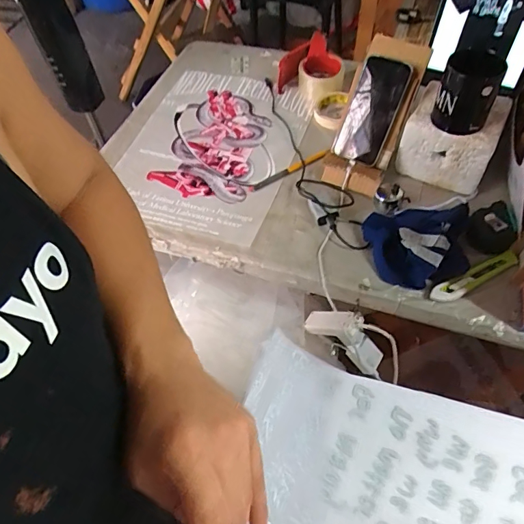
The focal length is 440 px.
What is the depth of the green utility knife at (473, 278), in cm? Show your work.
Opposite edges: (431, 299), (516, 255)
Physical size across the line of sight ≈ 14.0 cm
Size in pixels = sqrt((516 - 431)^2 + (299 - 255)^2) = 96 px
Depth = focal length * physical size / size in pixels = 440 * 14.0 / 96 = 64.2 cm
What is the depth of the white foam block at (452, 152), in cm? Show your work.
Opposite edges: (498, 95), (465, 195)
Physical size across the line of sight ≈ 17.9 cm
Size in pixels = sqrt((498 - 465)^2 + (195 - 95)^2) = 105 px
Depth = focal length * physical size / size in pixels = 440 * 17.9 / 105 = 75.0 cm
